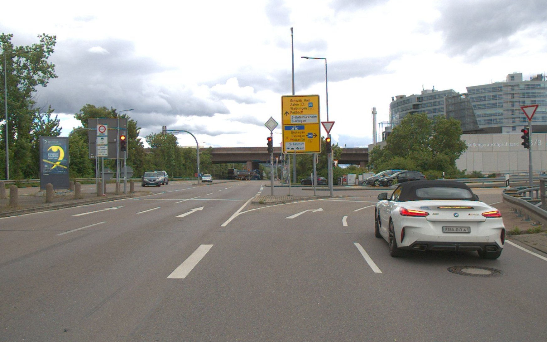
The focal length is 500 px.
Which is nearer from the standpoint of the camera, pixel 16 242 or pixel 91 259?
pixel 91 259

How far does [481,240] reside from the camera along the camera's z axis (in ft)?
24.2

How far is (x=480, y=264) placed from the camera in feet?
27.0

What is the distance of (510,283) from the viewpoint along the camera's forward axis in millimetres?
6823

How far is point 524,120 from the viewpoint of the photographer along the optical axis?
2413 cm

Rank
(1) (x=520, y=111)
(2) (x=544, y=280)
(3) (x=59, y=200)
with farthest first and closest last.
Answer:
(1) (x=520, y=111), (3) (x=59, y=200), (2) (x=544, y=280)

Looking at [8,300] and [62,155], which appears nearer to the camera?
[8,300]

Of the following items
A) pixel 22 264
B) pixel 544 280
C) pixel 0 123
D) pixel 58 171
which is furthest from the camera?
pixel 0 123

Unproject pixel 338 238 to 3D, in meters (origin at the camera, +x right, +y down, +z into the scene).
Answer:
(1.43, 1.41, 11.00)

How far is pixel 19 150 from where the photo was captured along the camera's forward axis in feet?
154

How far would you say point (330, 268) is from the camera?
784cm

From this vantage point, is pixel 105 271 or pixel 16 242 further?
pixel 16 242

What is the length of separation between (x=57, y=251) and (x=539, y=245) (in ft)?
30.7

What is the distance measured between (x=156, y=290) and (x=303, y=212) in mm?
11918

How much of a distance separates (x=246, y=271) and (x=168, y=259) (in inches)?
61.1

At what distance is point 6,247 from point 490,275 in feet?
28.0

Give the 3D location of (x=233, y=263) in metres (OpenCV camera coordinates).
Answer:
(-0.65, 1.42, 8.11)

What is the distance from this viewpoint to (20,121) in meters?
46.6

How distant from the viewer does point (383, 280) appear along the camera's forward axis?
7.07 metres

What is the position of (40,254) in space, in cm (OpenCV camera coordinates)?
(-407, 138, 880)

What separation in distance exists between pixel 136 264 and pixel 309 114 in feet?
73.1

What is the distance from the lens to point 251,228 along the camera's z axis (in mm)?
12684

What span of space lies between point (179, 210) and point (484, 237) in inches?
506
